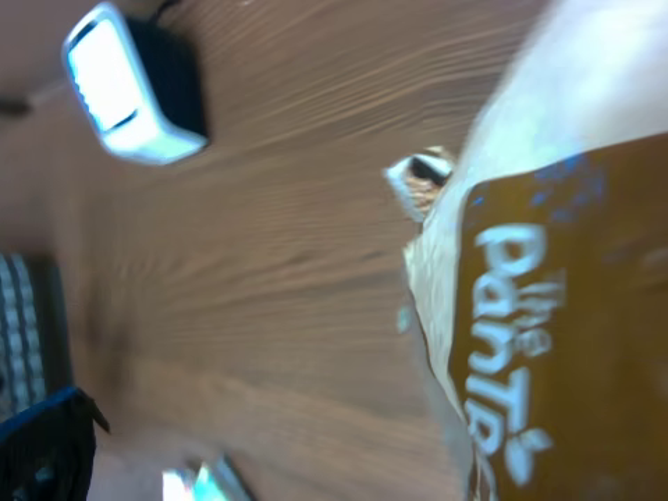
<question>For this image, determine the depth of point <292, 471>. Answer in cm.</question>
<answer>approx. 39.8 cm</answer>
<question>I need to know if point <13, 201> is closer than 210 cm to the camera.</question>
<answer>yes</answer>
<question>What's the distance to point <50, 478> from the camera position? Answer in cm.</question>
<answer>approx. 8.1 cm</answer>
